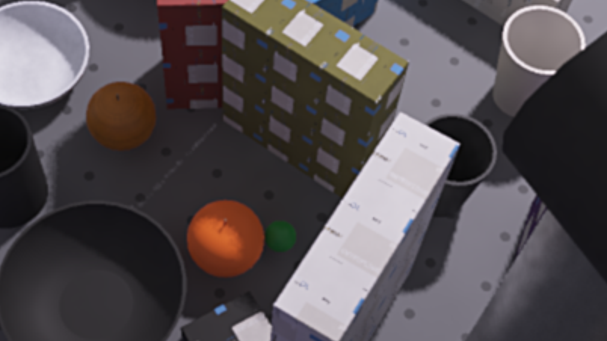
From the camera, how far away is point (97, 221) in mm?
1094

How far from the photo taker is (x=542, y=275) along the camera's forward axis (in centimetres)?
57.8

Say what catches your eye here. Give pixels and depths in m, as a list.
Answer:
- box (354,272): 0.822 m
- bowl (26,55): 1.206 m

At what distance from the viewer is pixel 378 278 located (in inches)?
32.59

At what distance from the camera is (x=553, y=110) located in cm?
48.5

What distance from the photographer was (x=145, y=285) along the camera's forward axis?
42.92 inches

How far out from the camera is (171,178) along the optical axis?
45.38 inches
